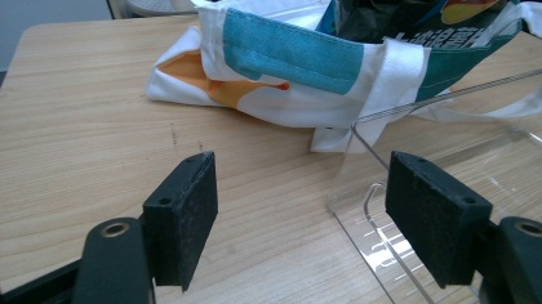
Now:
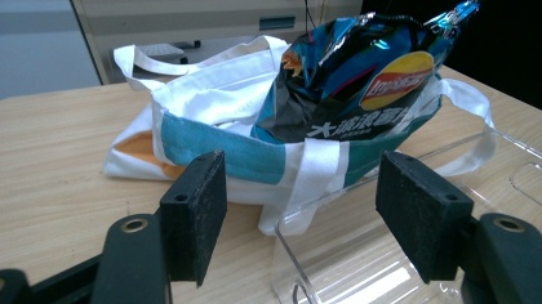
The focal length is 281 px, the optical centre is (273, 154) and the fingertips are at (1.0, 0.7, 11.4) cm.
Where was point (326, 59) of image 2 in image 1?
out of view
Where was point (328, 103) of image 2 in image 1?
[409, 5]
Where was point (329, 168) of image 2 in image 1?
[413, 70]
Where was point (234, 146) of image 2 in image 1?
[306, 44]
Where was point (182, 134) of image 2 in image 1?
[248, 32]
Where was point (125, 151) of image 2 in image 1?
[169, 72]
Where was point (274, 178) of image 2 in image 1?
[345, 85]
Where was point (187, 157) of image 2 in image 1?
[251, 58]
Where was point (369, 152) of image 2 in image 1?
[448, 65]
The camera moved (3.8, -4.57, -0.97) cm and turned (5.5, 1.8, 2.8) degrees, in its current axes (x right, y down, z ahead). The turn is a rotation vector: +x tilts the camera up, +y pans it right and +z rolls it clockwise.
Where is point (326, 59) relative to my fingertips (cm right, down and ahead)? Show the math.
Match in image 1: out of view, so can't triangulate
Depth by eye ≈ 17.9 cm
Right of the camera = (x − centre x) × depth ÷ focal length = (326 − 273) × 17.9 ÷ 281 = 3.4 cm
Down from the camera = (y − centre y) × depth ÷ focal length = (59 − 154) × 17.9 ÷ 281 = -6.1 cm
From the fingertips = (right, down, depth) − fingertips = (3.4, -6.1, 17.9) − (1.0, 0.7, 11.4) = (2.4, -6.8, 6.5) cm
Would closing now pinch that exact spot? no
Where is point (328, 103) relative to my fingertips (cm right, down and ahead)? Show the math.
Match in image 1: (409, 5)
Lens distortion: small
Without the rotation = (409, 5) rotated by (-5.5, -1.8, -2.8) degrees = (386, 34)
Disparity in y = 34 − 103 = -69 px
Pixels from centre = 34 − 154 = -120 px
Depth = (focal length × move down − pixels from centre × move ahead) ÷ disparity = (281 × (-4.57) − (-120) × (-0.97)) ÷ (-69) = (-1284.17 − 116.4) ÷ (-69) = -1400.57 ÷ (-69) = 20.3 cm
Right of the camera = (x − centre x) × depth ÷ focal length = (328 − 273) × 20.3 ÷ 281 = 4.0 cm
Down from the camera = (y − centre y) × depth ÷ focal length = (103 − 154) × 20.3 ÷ 281 = -3.7 cm
From the fingertips = (right, down, depth) − fingertips = (4.0, -3.7, 20.3) − (1.0, 0.7, 11.4) = (3.0, -4.4, 8.9) cm
Would closing now pinch that exact spot? no
